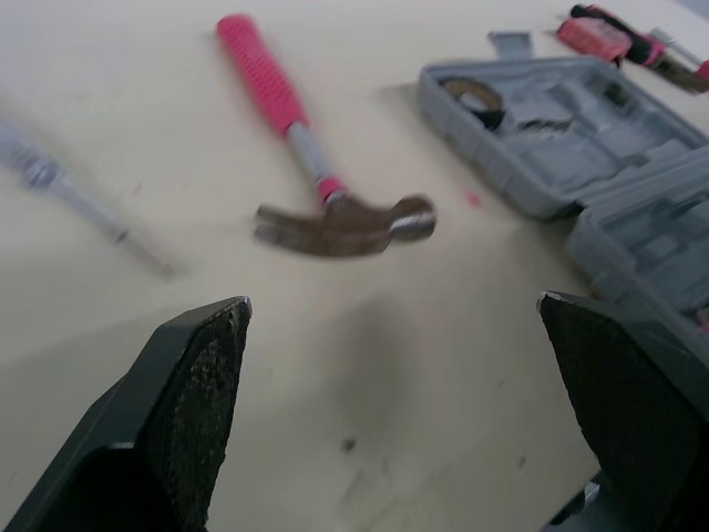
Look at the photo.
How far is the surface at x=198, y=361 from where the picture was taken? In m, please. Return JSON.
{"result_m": 0.071}
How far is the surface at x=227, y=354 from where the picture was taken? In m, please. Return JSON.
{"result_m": 0.087}
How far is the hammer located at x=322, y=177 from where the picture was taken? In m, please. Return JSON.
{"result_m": 0.182}
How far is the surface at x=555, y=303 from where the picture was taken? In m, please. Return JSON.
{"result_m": 0.099}
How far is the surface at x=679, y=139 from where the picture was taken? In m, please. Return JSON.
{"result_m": 0.301}
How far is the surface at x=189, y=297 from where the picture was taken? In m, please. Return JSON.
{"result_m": 0.140}
